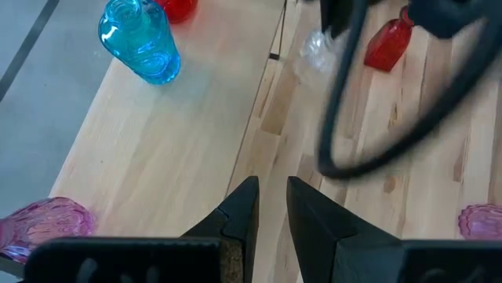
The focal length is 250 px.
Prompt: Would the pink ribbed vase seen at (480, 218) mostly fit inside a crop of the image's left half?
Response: no

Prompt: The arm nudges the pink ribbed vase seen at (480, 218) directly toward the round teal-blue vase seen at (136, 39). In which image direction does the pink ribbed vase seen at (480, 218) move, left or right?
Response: left

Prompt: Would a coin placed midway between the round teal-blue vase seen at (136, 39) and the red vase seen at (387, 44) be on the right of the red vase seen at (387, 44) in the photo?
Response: no

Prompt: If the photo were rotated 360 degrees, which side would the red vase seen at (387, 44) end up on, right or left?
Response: right

